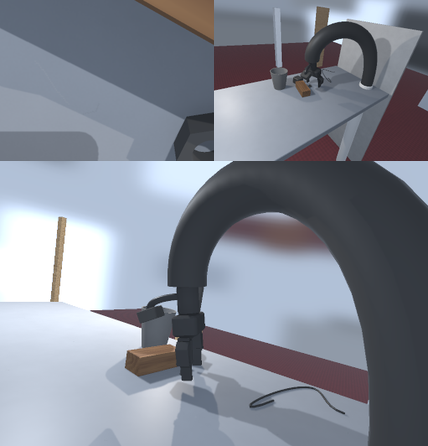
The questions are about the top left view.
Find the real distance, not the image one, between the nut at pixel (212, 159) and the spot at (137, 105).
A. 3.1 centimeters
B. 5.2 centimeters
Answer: A.
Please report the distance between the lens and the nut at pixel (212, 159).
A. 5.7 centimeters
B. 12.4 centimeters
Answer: B.
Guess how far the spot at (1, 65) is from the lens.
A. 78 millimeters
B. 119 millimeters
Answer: B.
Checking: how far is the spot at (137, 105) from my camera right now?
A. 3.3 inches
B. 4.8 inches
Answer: B.
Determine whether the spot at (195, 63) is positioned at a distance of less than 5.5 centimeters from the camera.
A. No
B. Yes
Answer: A.
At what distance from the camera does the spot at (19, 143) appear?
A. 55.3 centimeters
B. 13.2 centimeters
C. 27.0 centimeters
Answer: B.
